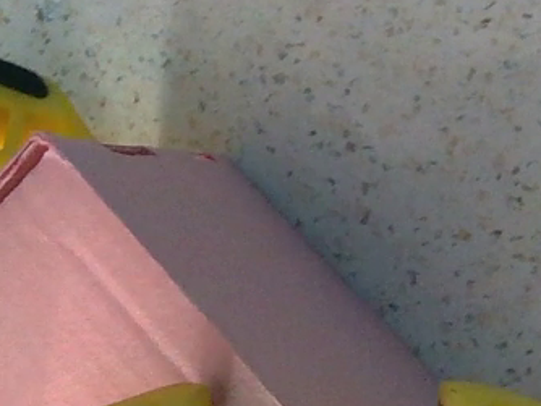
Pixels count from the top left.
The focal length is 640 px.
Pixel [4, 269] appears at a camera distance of 4.1in.
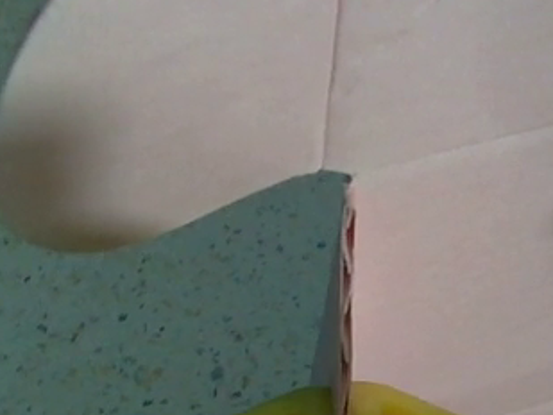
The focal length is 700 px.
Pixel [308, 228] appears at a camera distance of 10.5in.
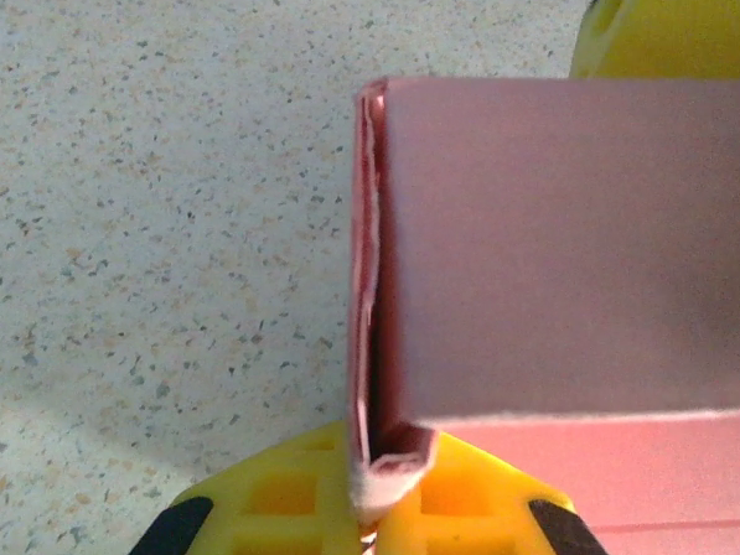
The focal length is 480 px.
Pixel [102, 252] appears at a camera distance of 5.8in.
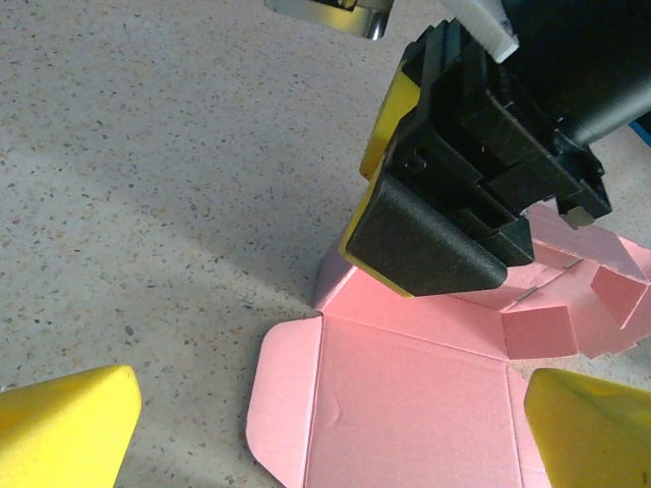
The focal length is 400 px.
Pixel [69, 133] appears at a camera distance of 9.6in.
